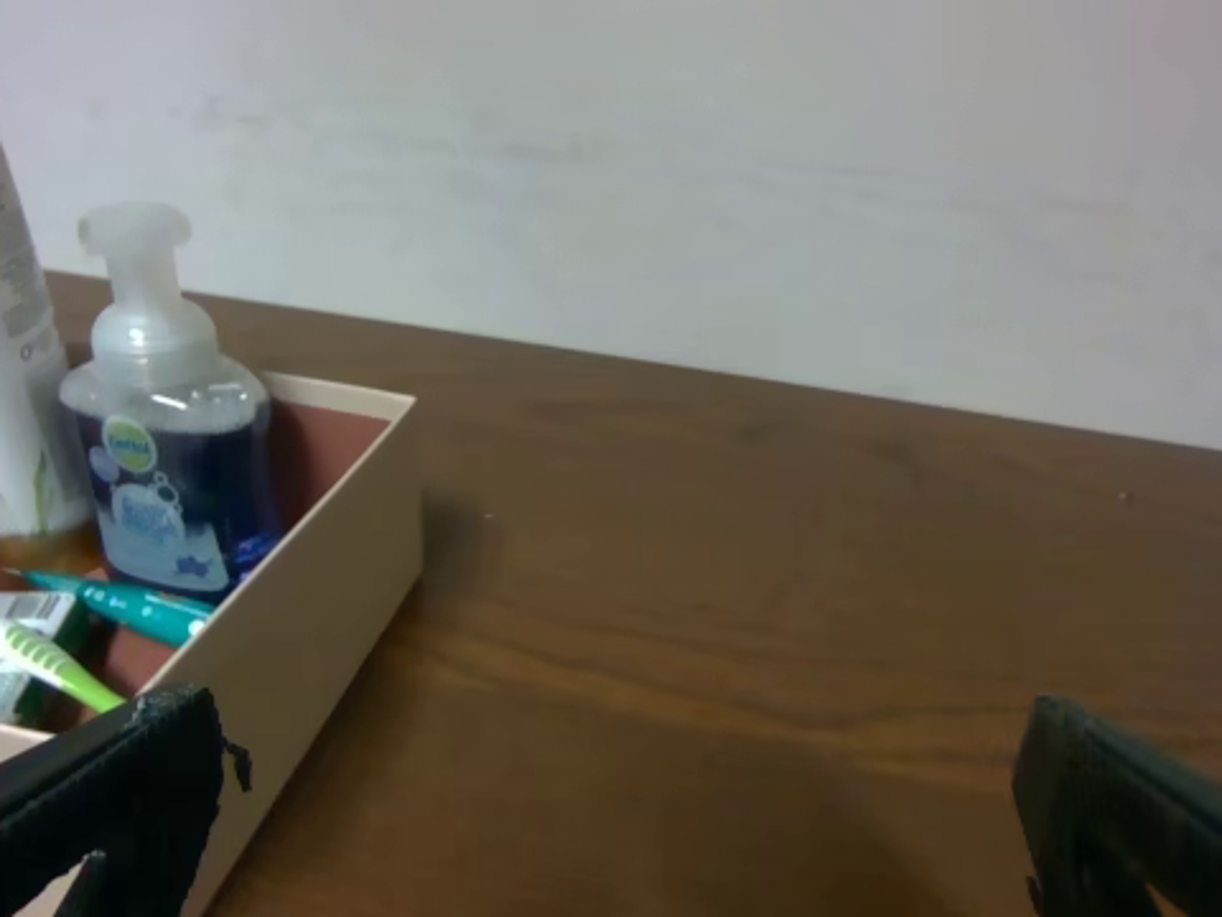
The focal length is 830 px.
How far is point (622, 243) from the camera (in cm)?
57.6
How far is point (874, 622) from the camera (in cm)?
38.5
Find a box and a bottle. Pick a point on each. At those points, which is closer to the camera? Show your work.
Box: pixel (278, 650), depth ≈ 25.9 cm
Bottle: pixel (166, 406), depth ≈ 29.2 cm
Depths: 25.9 < 29.2
Answer: box
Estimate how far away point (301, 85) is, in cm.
56.8
